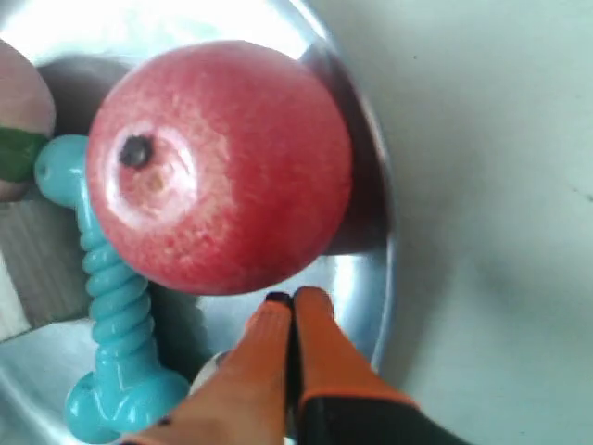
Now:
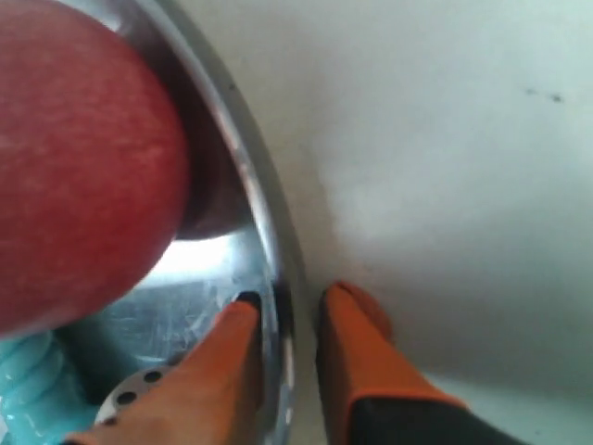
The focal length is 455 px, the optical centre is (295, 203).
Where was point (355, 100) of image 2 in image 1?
[460, 195]
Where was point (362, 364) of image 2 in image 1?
on the gripper
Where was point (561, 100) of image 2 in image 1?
out of view
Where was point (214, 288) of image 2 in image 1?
hidden
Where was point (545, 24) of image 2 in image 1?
out of view
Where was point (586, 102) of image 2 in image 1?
out of view
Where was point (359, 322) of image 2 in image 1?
on the gripper
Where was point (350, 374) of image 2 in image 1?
on the gripper
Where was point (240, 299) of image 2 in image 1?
on the gripper
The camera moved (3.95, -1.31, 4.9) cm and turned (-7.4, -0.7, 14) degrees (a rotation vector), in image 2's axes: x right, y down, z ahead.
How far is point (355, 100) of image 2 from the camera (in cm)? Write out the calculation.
Same point in image 1: (460, 195)
Lens distortion: small
Corrected for the turn = (460, 195) rotated by (7.4, 0.7, -14) degrees = (455, 95)
Disparity in x = 455 - 355 = 100 px
Pixels from centre = 455 - 295 = 160 px
Depth = (focal length * move right - pixels from centre * move ahead) / disparity = (455 * 3.95 - 160 * 4.9) / 100 = (1797.25 - 784) / 100 = 1013.25 / 100 = 10.1 cm
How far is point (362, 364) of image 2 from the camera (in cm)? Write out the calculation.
Same point in image 1: it moves with the camera, so can't triangulate
Estimated depth ≈ 8.1 cm
